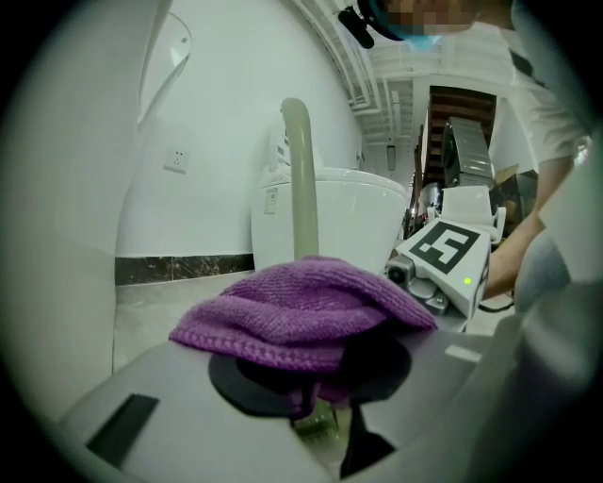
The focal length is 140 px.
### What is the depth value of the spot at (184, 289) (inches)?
15.5 inches.

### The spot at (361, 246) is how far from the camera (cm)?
43.7 centimetres.

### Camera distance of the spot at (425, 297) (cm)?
10.1 centimetres.

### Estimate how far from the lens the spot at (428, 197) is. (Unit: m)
1.864 metres.

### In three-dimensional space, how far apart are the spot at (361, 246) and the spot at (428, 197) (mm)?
2515 millimetres.

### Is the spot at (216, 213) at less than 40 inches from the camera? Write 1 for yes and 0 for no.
1

